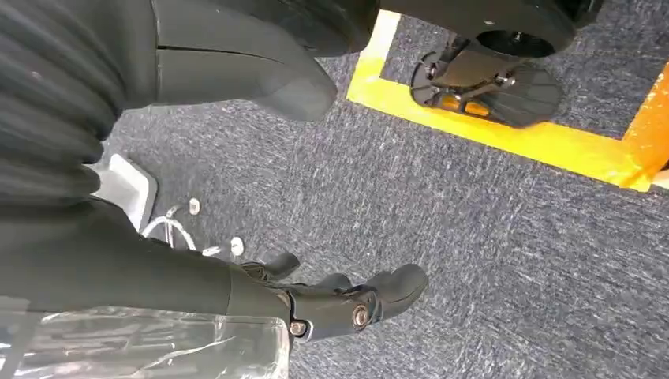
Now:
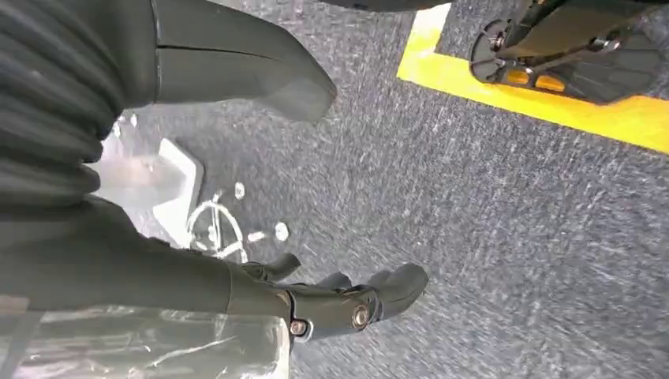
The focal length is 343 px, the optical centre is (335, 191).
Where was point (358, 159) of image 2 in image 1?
[311, 174]
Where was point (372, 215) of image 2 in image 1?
[325, 228]
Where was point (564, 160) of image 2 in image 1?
[490, 176]
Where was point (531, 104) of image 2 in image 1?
[462, 127]
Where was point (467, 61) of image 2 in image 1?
[408, 87]
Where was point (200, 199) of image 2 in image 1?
[153, 215]
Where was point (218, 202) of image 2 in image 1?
[172, 218]
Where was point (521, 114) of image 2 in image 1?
[455, 135]
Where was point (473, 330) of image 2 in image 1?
[418, 334]
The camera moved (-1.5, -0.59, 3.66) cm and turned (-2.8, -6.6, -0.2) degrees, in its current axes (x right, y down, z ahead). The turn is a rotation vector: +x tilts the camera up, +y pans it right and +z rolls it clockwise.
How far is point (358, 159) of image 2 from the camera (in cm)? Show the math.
In image 1: (311, 174)
Lens distortion: small
With the camera's turn undone = (311, 174) rotated by (2.8, 6.6, 0.2) degrees = (351, 157)
Disparity in x = 351 - 358 = -7 px, too small to triangulate
Depth ≈ 77.5 cm
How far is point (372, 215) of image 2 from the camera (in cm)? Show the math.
In image 1: (325, 228)
Lens distortion: small
With the camera's turn undone = (325, 228) rotated by (2.8, 6.6, 0.2) degrees = (364, 211)
Disparity in x = 364 - 372 = -8 px, too small to triangulate
Depth ≈ 75.8 cm
